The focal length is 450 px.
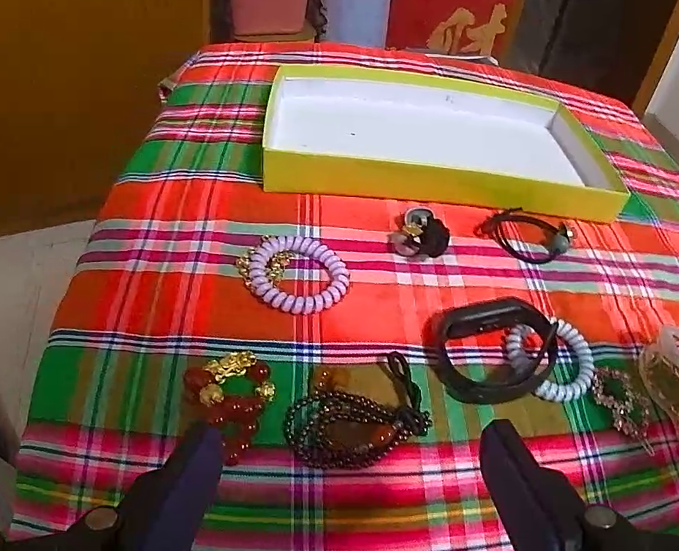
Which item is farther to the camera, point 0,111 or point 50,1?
point 0,111

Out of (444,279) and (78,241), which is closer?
(444,279)

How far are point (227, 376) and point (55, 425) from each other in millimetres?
92

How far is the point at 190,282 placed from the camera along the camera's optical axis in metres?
0.24

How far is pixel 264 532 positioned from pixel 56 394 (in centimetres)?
12.3

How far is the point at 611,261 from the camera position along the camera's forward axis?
11.49 inches

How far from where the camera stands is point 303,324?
0.755ft

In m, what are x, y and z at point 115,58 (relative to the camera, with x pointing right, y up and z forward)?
(-0.413, 0.408, 0.687)

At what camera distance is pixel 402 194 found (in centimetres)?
30.0

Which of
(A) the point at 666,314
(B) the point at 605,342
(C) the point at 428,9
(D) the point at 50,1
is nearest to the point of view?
(B) the point at 605,342

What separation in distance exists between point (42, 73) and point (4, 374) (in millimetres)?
580

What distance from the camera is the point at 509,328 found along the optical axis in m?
0.24

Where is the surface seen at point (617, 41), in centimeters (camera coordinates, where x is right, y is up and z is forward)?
(133.9, 117.7, 167.1)

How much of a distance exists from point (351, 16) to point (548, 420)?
108.9 cm

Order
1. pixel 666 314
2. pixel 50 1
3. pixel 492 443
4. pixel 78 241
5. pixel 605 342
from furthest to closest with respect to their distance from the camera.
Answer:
pixel 78 241, pixel 50 1, pixel 666 314, pixel 605 342, pixel 492 443

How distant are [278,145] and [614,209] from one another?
0.27m

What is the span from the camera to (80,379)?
193 mm

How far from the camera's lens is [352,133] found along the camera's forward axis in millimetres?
354

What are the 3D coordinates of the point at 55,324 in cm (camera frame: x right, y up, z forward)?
(-15.9, -2.4, 21.3)

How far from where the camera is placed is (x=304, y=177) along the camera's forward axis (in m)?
0.29

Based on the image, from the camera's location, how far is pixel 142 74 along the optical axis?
733 mm

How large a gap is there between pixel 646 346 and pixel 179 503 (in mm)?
280

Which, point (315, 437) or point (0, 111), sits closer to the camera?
point (315, 437)
